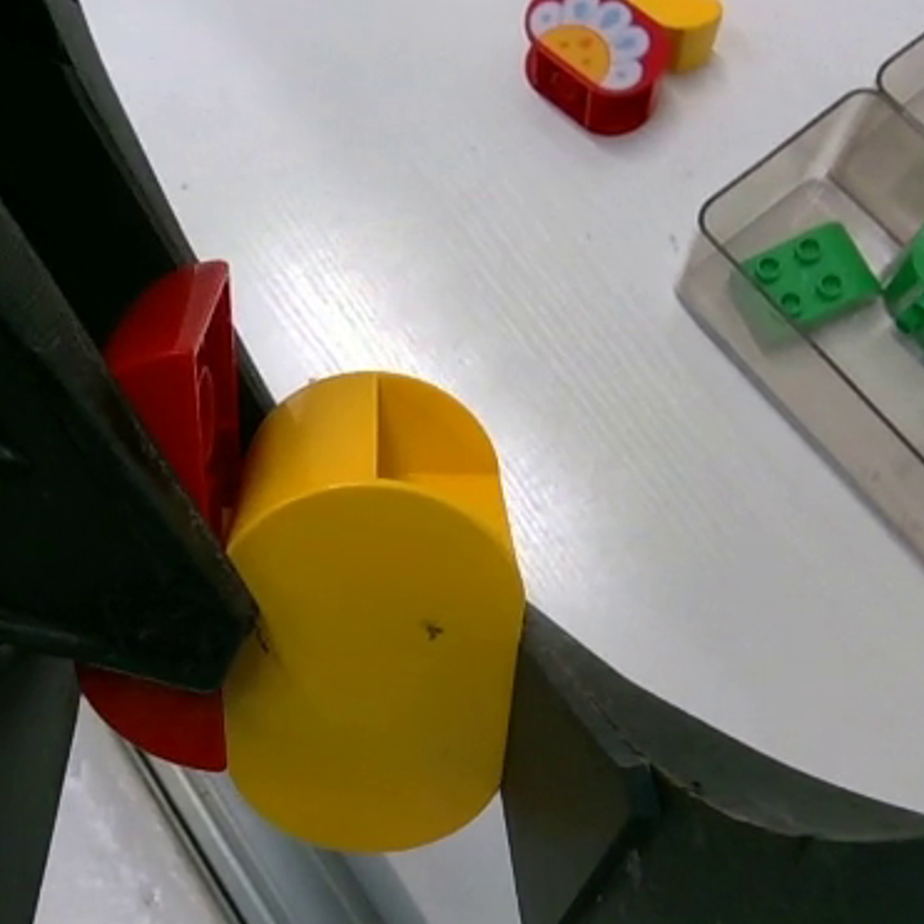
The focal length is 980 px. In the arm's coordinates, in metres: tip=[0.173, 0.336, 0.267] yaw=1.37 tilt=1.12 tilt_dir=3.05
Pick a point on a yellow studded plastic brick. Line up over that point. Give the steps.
Yellow studded plastic brick: at (374, 549)
Where the gripper would land: (282, 616)
Gap right in the picture: about 0.019 m
Gap up in the picture: about 0.005 m
Picture right, in the arm's axes = (cos(yaw), sin(yaw)) = (cos(1.37), sin(1.37)) = (0.199, 0.980)
Picture up, in the arm's axes = (-sin(yaw), cos(yaw)) = (-0.980, 0.199)
Move = gap right * picture right + gap up * picture up = 0.019 * (0.199, 0.980) + 0.005 * (-0.980, 0.199) = (-0.001, 0.020) m
Goal = tip + move = (0.173, 0.336) + (-0.001, 0.020) = (0.172, 0.356) m
Distance to move = sqrt((-0.001)^2 + 0.020^2) = 0.02002 m
Lined up already (within 0.02 m)? 0.02002 >= 0.02, so no
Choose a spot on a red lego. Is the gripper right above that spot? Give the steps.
Red lego: at (601, 56)
Where the gripper would land: (282, 616)
Gap right in the picture: about 0.072 m
Gap up in the picture: about 0.243 m
Picture right, in the arm's axes = (cos(yaw), sin(yaw)) = (cos(1.37), sin(1.37)) = (0.199, 0.980)
Picture up, in the arm's axes = (-sin(yaw), cos(yaw)) = (-0.980, 0.199)
Move = gap right * picture right + gap up * picture up = 0.072 * (0.199, 0.980) + 0.243 * (-0.980, 0.199) = (-0.224, 0.119) m
Goal = tip + move = (0.173, 0.336) + (-0.224, 0.119) = (-0.051, 0.455) m
Distance to move = sqrt((-0.224)^2 + 0.119^2) = 0.254 m
Lined up (within 0.02 m)? 0.254 >= 0.02, so no
